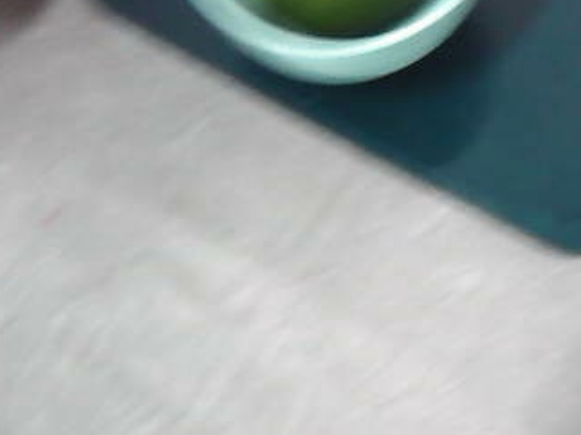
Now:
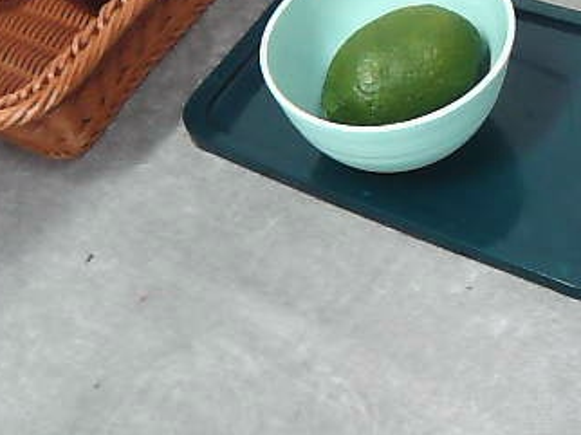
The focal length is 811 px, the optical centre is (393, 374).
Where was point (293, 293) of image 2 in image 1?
[232, 221]
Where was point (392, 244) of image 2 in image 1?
[344, 168]
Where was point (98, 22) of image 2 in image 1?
out of view
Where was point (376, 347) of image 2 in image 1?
[329, 297]
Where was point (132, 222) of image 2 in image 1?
[31, 111]
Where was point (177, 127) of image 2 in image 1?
out of view
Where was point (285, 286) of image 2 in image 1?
[223, 211]
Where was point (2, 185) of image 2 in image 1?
out of view
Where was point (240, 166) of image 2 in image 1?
[162, 41]
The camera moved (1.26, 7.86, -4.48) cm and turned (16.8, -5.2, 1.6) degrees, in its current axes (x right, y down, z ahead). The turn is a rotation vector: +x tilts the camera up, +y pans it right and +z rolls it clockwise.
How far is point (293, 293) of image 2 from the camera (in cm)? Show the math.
Same point in image 1: (232, 221)
Lens distortion: small
Without the rotation = (232, 221) rotated by (-16.8, 5.2, -1.6) degrees = (308, 465)
Disparity in y = 465 - 293 = 172 px
Pixels from centre = 465 - 374 = 91 px
Depth = (focal length × move down - pixels from centre × move ahead) / disparity = (811 × 7.86 - 91 × (-4.48)) / 172 = (6374.46 - (-407.68)) / 172 = 6782.14 / 172 = 39.4 cm
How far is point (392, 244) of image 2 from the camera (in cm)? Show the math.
Same point in image 1: (344, 168)
Lens distortion: small
Without the rotation = (344, 168) rotated by (-16.8, 5.2, -1.6) degrees = (416, 411)
Disparity in y = 411 - 244 = 167 px
Pixels from centre = 411 - 374 = 37 px
Depth = (focal length × move down - pixels from centre × move ahead) / disparity = (811 × 7.86 - 37 × (-4.48)) / 167 = (6374.46 - (-165.76)) / 167 = 6540.22 / 167 = 39.2 cm
